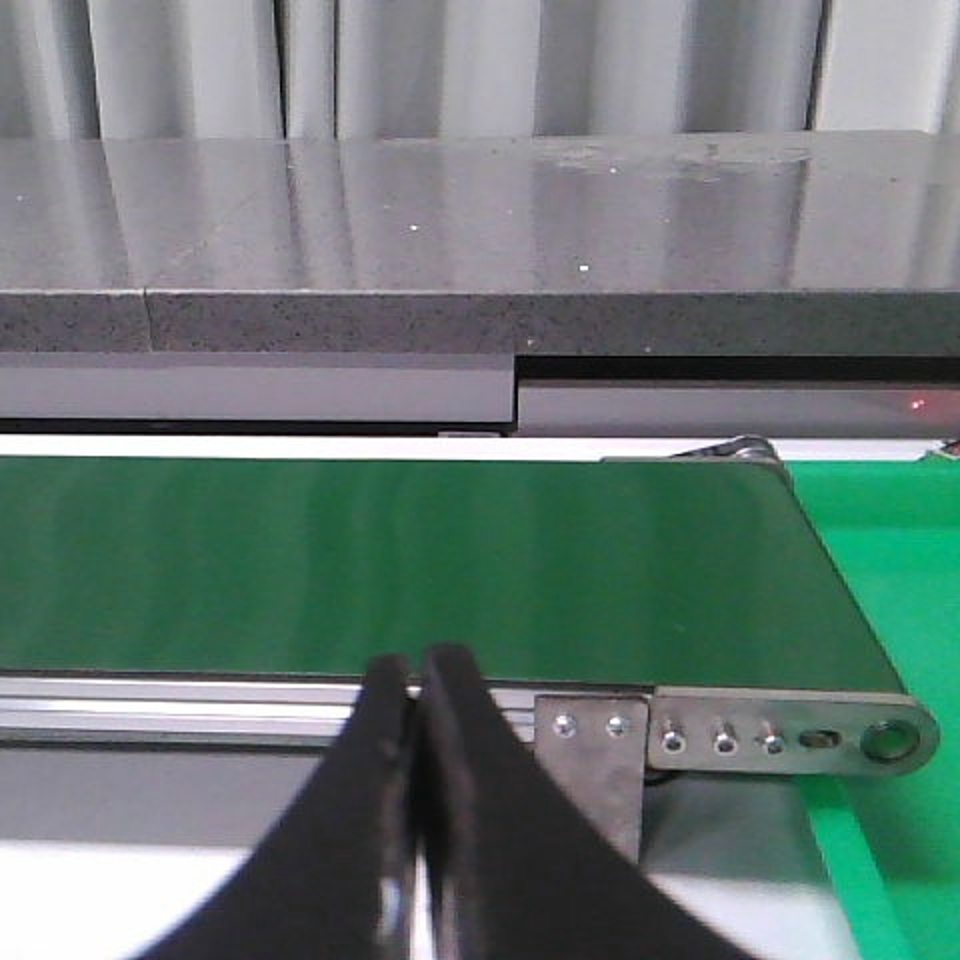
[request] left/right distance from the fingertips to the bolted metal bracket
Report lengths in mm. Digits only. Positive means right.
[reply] 50
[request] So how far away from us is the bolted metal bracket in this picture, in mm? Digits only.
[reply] 295
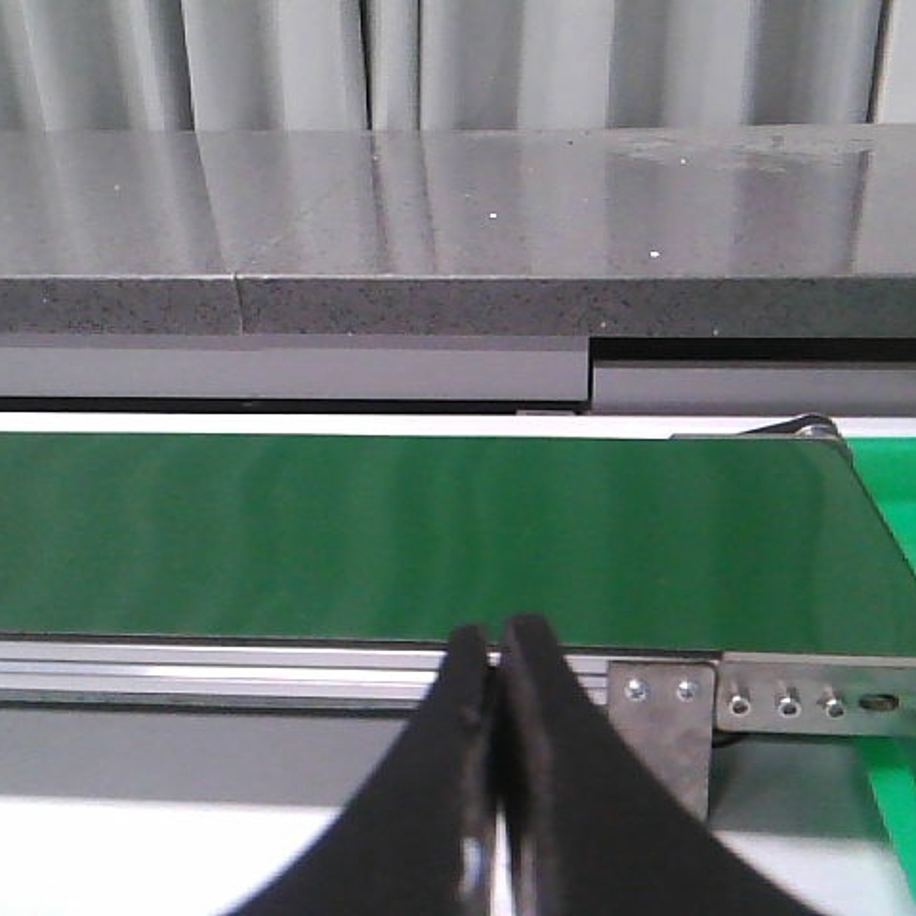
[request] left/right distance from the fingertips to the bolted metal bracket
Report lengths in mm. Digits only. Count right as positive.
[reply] 49
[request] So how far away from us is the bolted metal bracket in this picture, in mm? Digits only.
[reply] 296
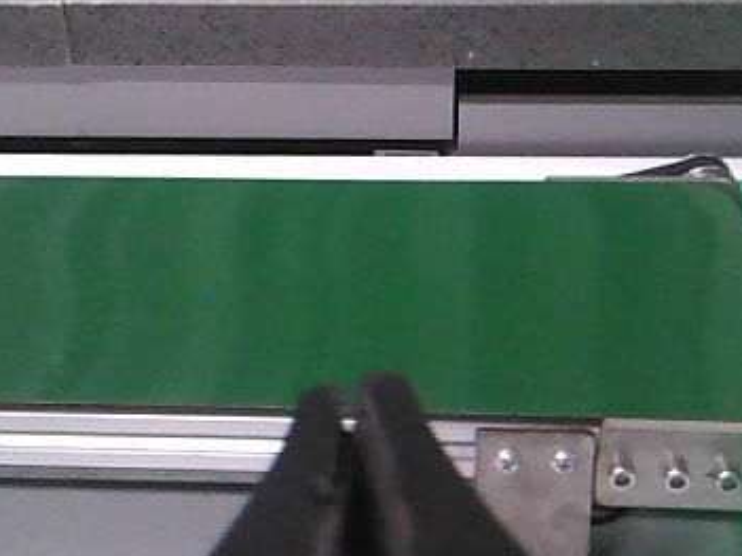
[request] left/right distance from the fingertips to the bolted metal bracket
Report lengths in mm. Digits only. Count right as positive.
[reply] 50
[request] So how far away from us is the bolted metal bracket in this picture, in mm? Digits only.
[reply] 295
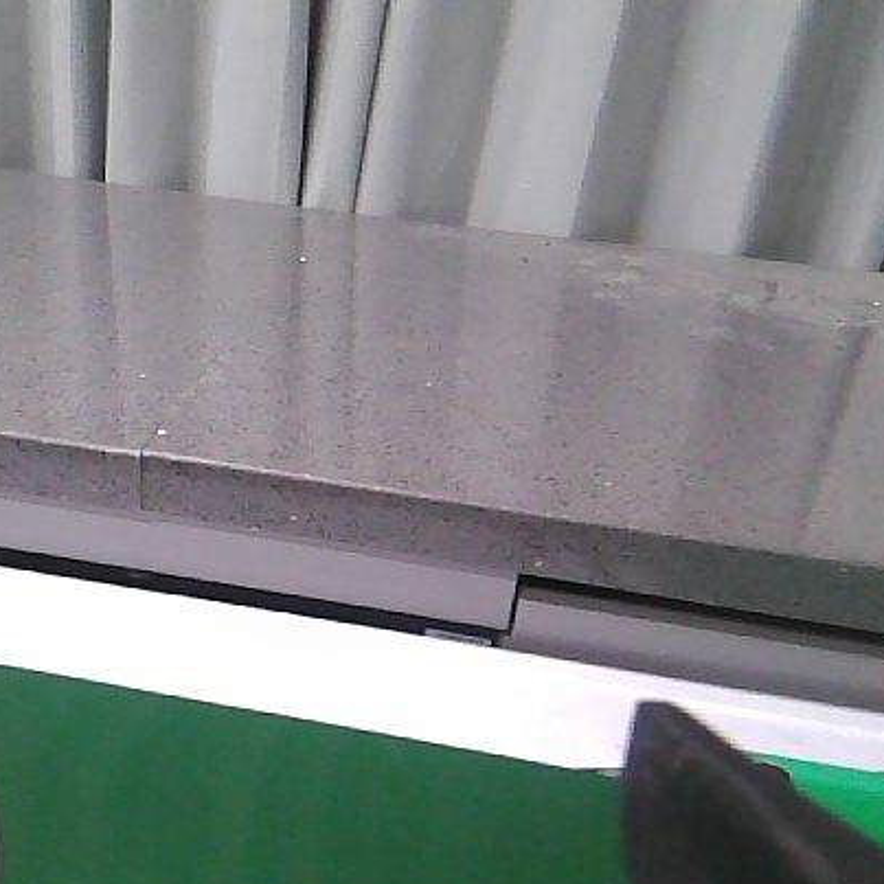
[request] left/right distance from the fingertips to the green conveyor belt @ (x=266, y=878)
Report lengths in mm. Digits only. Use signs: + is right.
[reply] -15
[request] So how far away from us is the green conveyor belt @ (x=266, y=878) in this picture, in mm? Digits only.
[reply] 380
